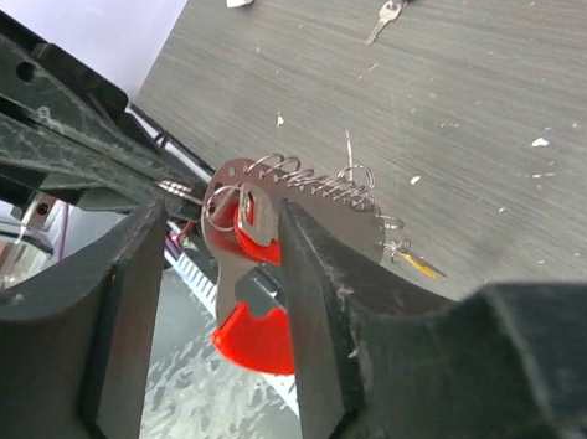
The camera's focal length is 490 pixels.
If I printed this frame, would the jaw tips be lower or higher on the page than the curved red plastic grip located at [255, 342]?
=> higher
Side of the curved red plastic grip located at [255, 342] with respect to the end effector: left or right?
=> right
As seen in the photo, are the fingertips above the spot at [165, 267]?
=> yes
